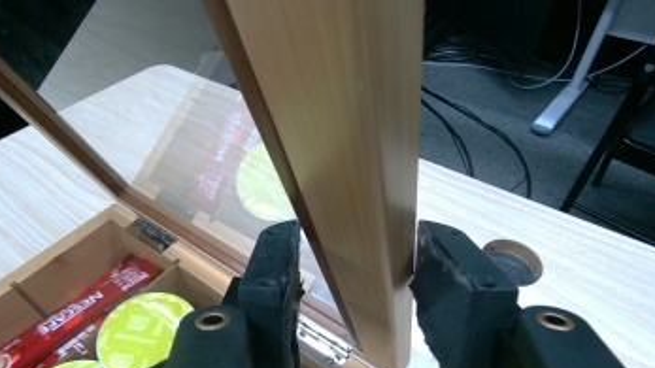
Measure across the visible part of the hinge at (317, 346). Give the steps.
Actual size ≈ 1.6 cm
Opposite edges: (310, 358), (326, 333)
Size in pixels = sqrt((326 - 310)^2 + (358 - 333)^2) = 30 px
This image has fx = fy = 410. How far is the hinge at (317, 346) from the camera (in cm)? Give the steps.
Depth = focal length * actual size / size in pixels = 410 * 1.6 / 30 = 21.9 cm
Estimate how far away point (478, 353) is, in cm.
7.5
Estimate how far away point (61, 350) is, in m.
0.241
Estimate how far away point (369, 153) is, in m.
0.060
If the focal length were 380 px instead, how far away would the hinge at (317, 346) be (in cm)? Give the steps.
Depth = focal length * actual size / size in pixels = 380 * 1.6 / 30 = 20.3 cm
